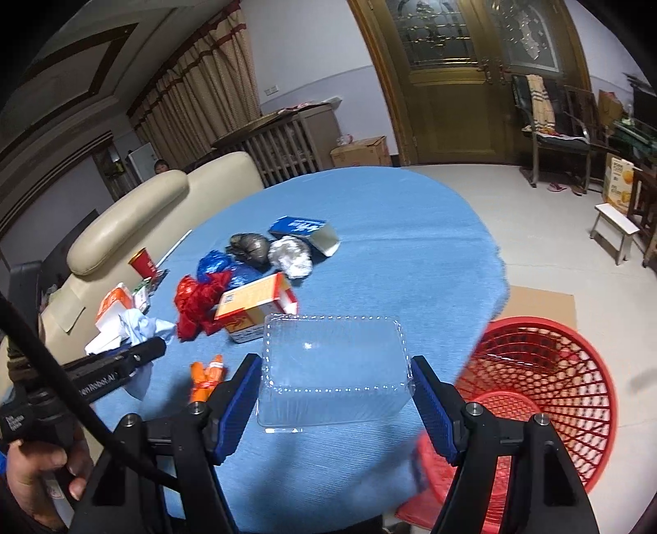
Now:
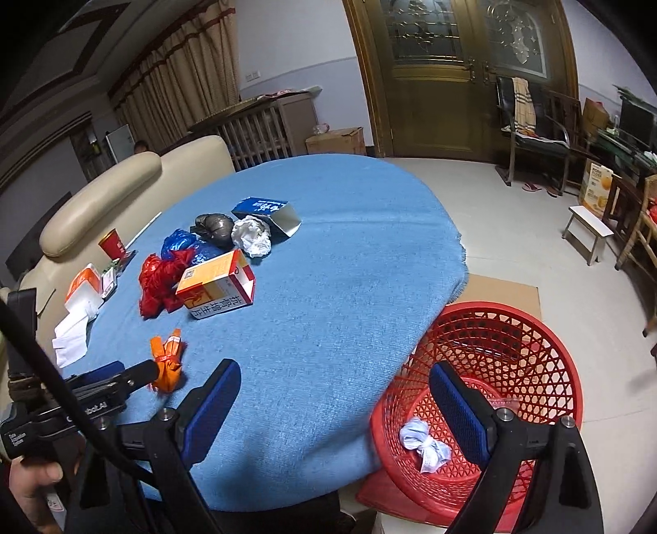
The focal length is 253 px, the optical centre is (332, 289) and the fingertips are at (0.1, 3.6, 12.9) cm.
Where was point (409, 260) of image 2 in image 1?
[454, 278]
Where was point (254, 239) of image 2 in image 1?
[294, 260]
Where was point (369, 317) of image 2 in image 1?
[419, 340]
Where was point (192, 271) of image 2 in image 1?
[231, 295]
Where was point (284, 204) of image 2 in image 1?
[323, 224]
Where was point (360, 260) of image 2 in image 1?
[405, 280]
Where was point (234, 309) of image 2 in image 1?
[277, 332]
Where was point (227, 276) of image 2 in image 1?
[271, 301]
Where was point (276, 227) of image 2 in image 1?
[315, 247]
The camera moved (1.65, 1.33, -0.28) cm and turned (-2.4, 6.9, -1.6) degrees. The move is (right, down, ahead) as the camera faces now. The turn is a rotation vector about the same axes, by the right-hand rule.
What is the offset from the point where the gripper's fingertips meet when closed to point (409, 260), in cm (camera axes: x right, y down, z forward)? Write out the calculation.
In image 1: (454, 278)
Lens distortion: too large to triangulate
Depth ~ 27.1 cm
Right of the camera ~ 8.6 cm
Down from the camera ~ -3.2 cm
Offset = (right, down, depth) - fingertips = (8.6, -3.2, 27.1) - (0.1, 3.6, 12.9) = (8.5, -6.8, 14.2) cm
If I closed now, would that point be between the fingertips? no
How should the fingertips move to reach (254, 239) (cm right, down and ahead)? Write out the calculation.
In image 1: (294, 260)
Lens distortion: small
With the camera's turn undone = (294, 260) rotated by (2.4, -6.9, 1.6) degrees = (263, 247)
Parallax in x = 263 - 254 = 9 px, too small to triangulate
Depth ~ 32.9 cm
Right of the camera ~ -10.6 cm
Down from the camera ~ -6.8 cm
Offset = (right, down, depth) - fingertips = (-10.6, -6.8, 32.9) - (0.1, 3.6, 12.9) = (-10.7, -10.4, 20.0) cm
If I closed now, would that point be between the fingertips? no
